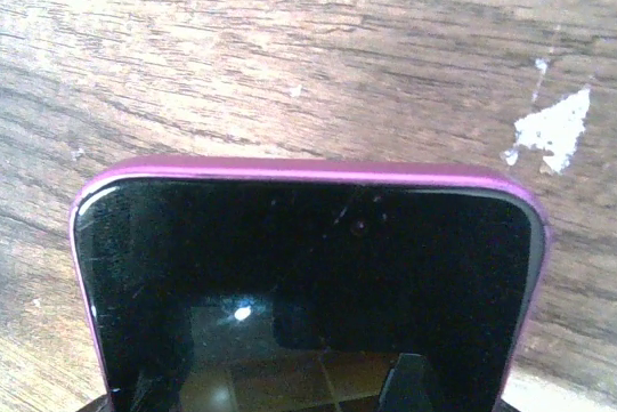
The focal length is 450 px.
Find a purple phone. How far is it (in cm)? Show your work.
Position in the image: (306, 324)
Opposite edges: (96, 344), (511, 354)
Size in the image = sqrt((511 - 96)**2 + (354 - 344)**2) = 415 px
True size ~ 7.1 cm
Depth = focal length * true size / size in the image = 450 * 7.1 / 415 = 7.7 cm
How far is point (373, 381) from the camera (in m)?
0.081
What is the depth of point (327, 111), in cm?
12.4
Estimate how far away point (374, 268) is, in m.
0.070
